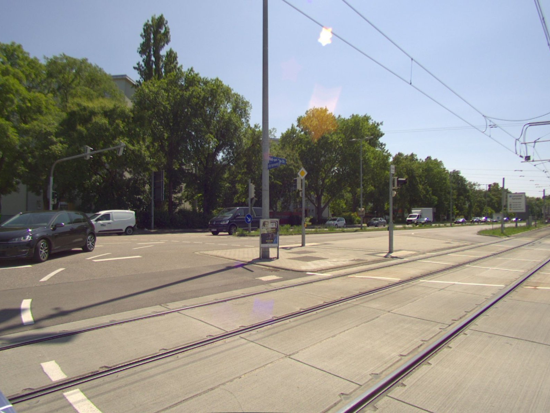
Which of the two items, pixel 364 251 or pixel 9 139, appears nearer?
pixel 364 251

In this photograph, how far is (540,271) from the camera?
10.2 metres

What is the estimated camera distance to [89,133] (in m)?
26.1

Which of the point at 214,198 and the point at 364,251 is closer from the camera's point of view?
the point at 364,251

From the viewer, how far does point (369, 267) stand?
1045 cm

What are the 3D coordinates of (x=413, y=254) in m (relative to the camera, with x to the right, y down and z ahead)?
(5.43, 1.83, 13.96)

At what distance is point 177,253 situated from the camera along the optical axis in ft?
38.7

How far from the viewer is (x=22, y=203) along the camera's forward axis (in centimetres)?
5093

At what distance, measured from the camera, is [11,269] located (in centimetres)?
807

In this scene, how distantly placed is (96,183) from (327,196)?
4666cm

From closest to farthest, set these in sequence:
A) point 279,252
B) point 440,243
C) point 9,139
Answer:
point 279,252 → point 440,243 → point 9,139

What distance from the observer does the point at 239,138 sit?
36120 mm

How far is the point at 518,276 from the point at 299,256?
609cm

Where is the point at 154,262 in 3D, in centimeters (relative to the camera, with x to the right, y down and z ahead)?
(-351, 158, 976)

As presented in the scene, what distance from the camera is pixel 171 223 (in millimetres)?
34681

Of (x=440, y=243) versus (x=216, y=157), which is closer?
(x=440, y=243)

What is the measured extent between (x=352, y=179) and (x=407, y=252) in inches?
1735

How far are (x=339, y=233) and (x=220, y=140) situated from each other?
56.7 ft

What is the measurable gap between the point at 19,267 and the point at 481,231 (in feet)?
124

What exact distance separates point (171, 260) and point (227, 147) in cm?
2600

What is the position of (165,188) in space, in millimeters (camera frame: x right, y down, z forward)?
(-11623, -1827, 35462)

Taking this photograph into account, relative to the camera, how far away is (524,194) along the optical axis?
1771 inches

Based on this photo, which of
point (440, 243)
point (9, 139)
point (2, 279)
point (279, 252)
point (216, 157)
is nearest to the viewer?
point (2, 279)
